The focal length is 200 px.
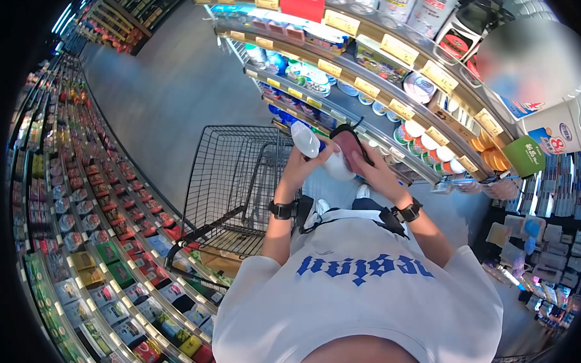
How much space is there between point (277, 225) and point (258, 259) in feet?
0.289

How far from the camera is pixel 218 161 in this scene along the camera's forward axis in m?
0.948

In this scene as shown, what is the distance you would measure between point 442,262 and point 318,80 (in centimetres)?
63.2

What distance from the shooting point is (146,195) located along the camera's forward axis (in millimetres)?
1573

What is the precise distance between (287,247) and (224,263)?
1.972 feet

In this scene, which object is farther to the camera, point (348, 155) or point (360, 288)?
point (348, 155)

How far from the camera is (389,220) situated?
0.389 m

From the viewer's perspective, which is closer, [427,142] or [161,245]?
[427,142]

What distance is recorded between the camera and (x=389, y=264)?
0.277 m

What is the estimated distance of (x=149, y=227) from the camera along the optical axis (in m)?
1.297

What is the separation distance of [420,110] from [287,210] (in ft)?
1.292

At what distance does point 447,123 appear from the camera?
1.102 feet

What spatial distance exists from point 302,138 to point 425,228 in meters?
0.320

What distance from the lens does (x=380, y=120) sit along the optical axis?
66.6 centimetres

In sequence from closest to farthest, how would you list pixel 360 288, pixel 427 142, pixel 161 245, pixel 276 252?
pixel 360 288 < pixel 276 252 < pixel 427 142 < pixel 161 245

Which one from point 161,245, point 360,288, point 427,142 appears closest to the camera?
point 360,288

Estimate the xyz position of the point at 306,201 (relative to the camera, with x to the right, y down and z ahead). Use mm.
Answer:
(36, 46, 442)

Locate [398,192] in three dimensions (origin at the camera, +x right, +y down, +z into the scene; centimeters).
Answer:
(21.9, 2.2, 35.7)

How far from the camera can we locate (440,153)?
50.1cm

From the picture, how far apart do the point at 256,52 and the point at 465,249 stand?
887mm

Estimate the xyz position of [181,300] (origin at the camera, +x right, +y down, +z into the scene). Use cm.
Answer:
(-68.3, 71.6, 89.9)

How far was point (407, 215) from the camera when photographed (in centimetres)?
35.9
